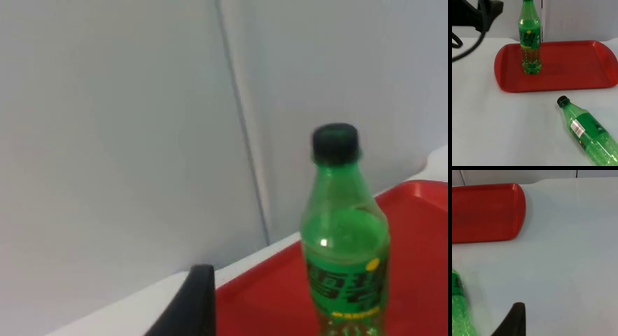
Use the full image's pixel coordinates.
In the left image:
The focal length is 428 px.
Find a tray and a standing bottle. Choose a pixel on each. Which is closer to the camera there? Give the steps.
Tray: at (420, 230), depth ≈ 52.1 cm
Standing bottle: at (342, 230), depth ≈ 28.8 cm
Comparison: 28.8 < 52.1
Closer to the camera: standing bottle
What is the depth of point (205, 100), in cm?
45.5
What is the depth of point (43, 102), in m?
0.39
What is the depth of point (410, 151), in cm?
64.0
